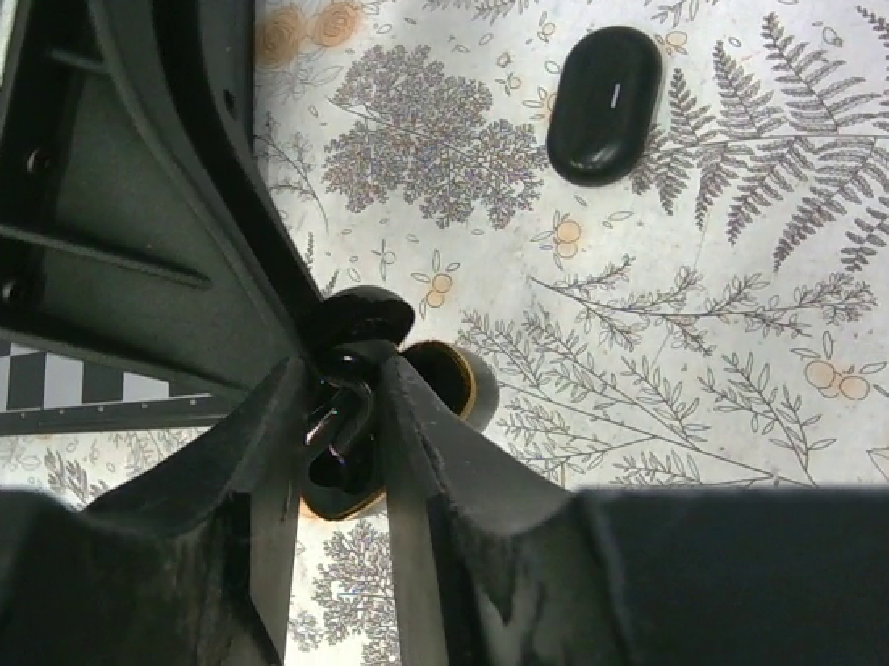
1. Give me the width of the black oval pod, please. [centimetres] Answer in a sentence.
In reality, the black oval pod is 3.8cm wide.
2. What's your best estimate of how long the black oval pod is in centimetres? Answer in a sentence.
The maximum extent of the black oval pod is roughly 6.5cm.
